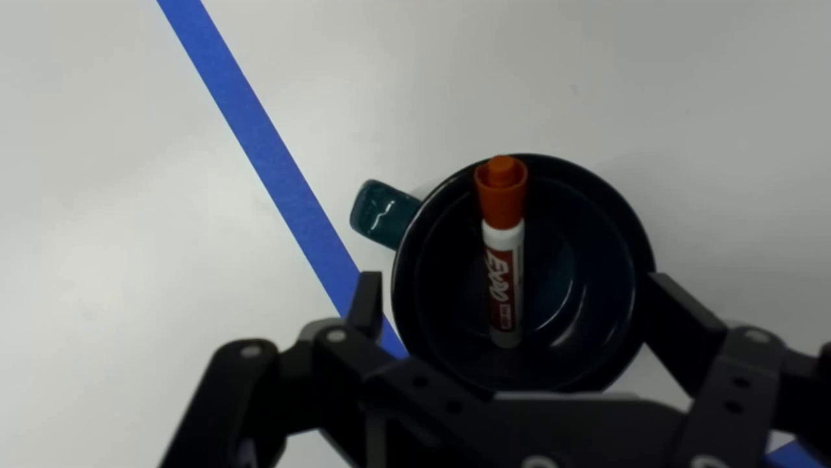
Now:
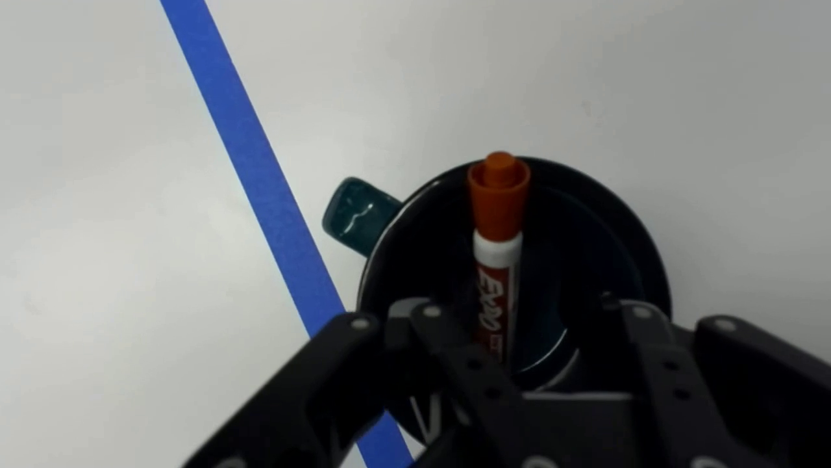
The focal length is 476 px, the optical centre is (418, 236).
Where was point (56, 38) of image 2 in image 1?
[74, 62]
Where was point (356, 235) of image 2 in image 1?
[382, 232]
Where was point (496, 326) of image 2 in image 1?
[504, 297]
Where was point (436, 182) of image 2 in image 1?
[447, 182]
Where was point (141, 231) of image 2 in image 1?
[178, 237]
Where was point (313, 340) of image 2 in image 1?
on the gripper
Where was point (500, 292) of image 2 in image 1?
[506, 270]
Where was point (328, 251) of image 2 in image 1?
[351, 242]
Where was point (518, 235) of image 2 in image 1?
[520, 222]
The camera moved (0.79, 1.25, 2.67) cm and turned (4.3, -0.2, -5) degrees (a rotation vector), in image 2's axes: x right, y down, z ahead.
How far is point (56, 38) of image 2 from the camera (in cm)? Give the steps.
In image 1: (74, 62)
Lens distortion: small
With the camera's turn undone = (74, 62) rotated by (-4.3, 0.2, 5) degrees = (100, 74)
Disparity in x = 100 - 56 = 44 px
Pixels from centre = 100 - 418 = -318 px
Depth = (focal length * move right - pixels from centre * move ahead) / disparity = (476 * 0.79 - (-318) * 2.67) / 44 = (376.04 - (-849.06)) / 44 = 1225.1 / 44 = 27.8 cm
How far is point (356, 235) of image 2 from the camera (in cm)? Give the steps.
In image 1: (382, 232)
Lens distortion: small
With the camera's turn undone = (382, 232) rotated by (-4.3, 0.2, 5) degrees = (383, 265)
Disparity in y = 265 - 235 = 30 px
Pixels from centre = 265 - 236 = 29 px
Depth = (focal length * move down - pixels from centre * move ahead) / disparity = (476 * 1.25 - 29 * 2.67) / 30 = (595 - 77.43) / 30 = 517.57 / 30 = 17.3 cm
